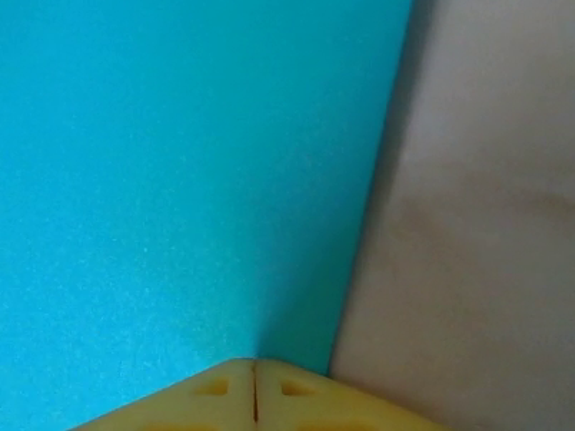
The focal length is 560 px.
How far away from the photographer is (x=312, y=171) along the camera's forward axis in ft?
0.248

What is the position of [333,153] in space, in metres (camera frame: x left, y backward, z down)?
(-0.006, -0.073, -0.008)

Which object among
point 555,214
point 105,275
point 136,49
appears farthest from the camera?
point 105,275

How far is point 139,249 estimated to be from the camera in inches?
3.95

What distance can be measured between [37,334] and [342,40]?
10.4cm

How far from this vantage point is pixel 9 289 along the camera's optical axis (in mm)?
132

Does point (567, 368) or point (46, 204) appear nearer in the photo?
point (567, 368)

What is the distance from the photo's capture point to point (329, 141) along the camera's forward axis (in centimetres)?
7.3

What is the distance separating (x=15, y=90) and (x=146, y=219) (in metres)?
0.039

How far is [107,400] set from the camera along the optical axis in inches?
4.80

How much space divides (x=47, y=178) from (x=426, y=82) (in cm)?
7.8

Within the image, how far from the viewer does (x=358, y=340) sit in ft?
0.269

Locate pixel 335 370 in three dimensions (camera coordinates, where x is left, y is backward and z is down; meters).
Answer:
(-0.007, -0.086, 0.023)

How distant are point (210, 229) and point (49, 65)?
0.043 m

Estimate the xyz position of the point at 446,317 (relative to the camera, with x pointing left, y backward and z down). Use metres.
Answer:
(-0.020, -0.073, 0.013)

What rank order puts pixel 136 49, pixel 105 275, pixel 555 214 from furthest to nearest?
pixel 105 275, pixel 136 49, pixel 555 214

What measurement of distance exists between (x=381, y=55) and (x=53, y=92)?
6.3 cm

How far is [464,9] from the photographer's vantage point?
0.193ft

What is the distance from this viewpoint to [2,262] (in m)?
0.130

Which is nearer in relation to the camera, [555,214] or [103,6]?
[555,214]

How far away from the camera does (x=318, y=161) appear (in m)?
0.075

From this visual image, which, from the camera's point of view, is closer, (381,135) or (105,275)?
(381,135)
